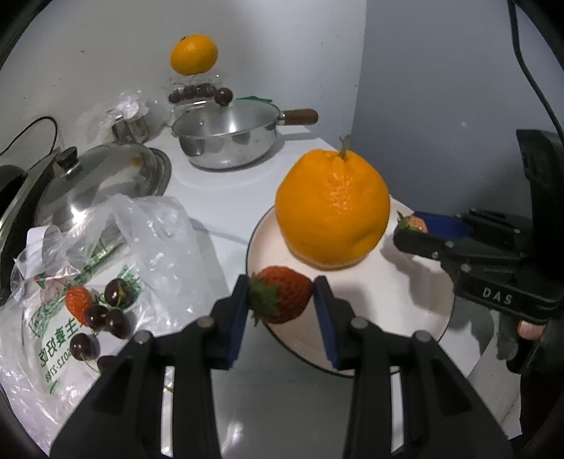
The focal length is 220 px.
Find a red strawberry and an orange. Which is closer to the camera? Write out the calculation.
Red strawberry: at (281, 292), depth ≈ 9.9 cm
Orange: at (331, 200), depth ≈ 13.1 cm
Comparison: 9.9 < 13.1
Answer: red strawberry
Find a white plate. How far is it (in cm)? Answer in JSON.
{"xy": [404, 292], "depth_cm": 16.4}
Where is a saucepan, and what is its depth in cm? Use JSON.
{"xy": [232, 136], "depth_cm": 25.0}
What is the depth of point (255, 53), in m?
0.428
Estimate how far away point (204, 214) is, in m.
0.240
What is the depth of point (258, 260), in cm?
16.9
